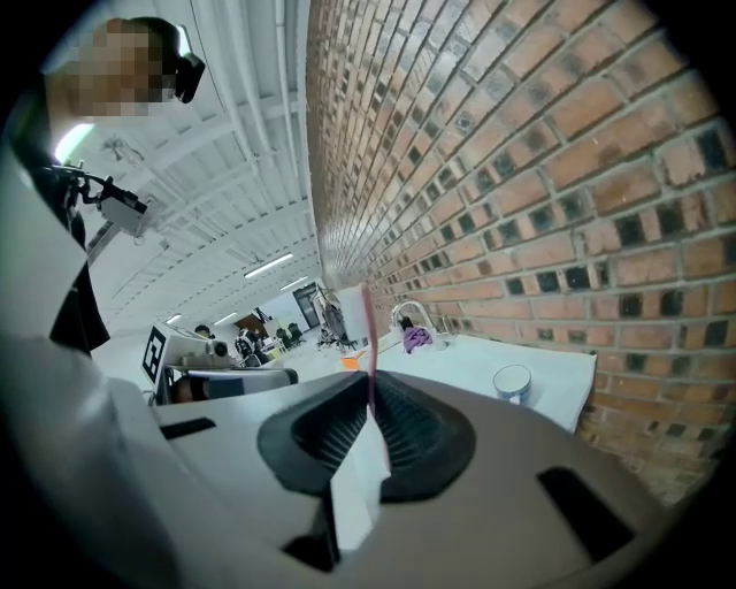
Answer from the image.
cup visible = 1.
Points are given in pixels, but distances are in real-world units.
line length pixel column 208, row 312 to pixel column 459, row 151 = 6.47 m.
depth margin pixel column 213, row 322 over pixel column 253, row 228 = 1.93 m.
